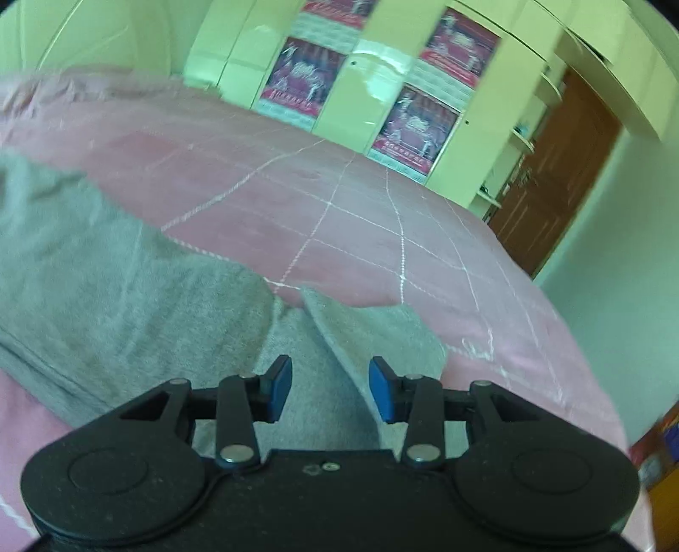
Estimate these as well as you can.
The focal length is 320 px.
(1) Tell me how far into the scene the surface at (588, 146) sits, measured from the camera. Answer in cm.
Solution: 190.3
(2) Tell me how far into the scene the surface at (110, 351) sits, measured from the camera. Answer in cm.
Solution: 16.0
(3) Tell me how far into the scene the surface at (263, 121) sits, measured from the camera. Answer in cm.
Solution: 109.7
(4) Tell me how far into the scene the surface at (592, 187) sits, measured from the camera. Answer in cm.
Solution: 210.5
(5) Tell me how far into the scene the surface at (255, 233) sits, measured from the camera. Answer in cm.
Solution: 38.7
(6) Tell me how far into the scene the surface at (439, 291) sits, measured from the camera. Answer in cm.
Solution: 46.7
